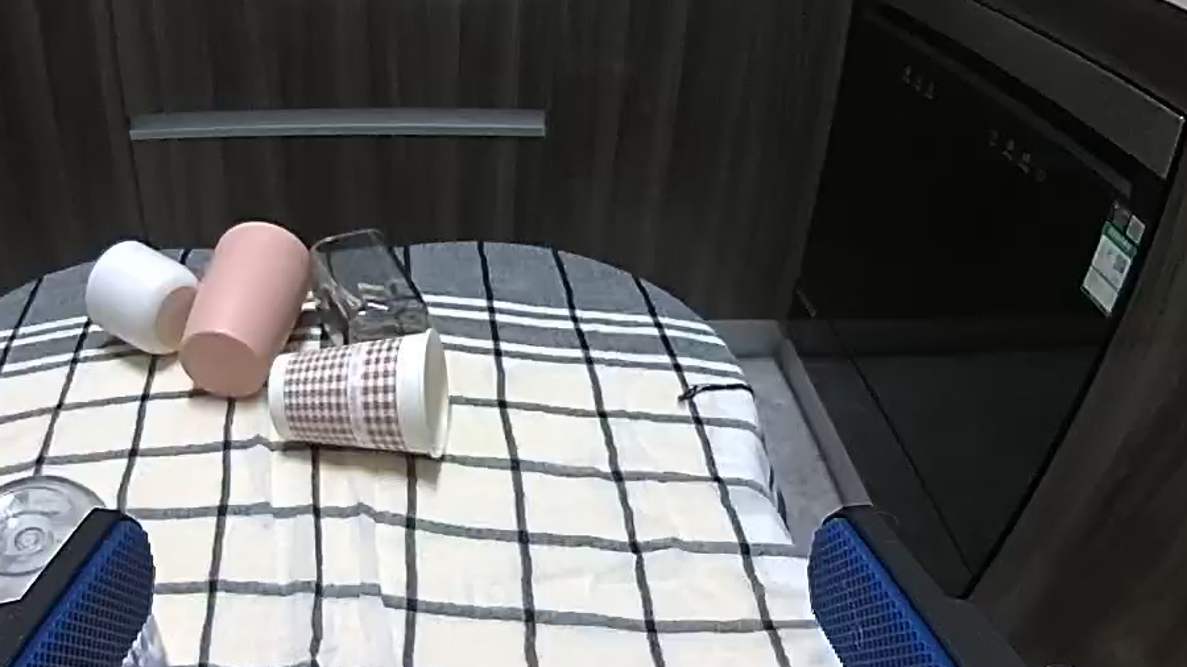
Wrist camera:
Input: If you convert top-origin pixel y to y-up coordinates using y' = height - y, which has the larger y', the white cup near <141, 291> or the brown-checked paper cup near <376, 393>?
Output: the white cup
Input: From the camera's view, is the claim 'the brown-checked paper cup near <376, 393> is not left of the white cup near <141, 291>' mistaken?
Output: no
Input: Which direction should the white cup near <141, 291> be nudged, left or right, to bring it sideways toward the brown-checked paper cup near <376, 393> in the picture?
Output: right
Input: Which edge of the photo, right or left, is the pink cup near <244, 310> farther from?
Output: right
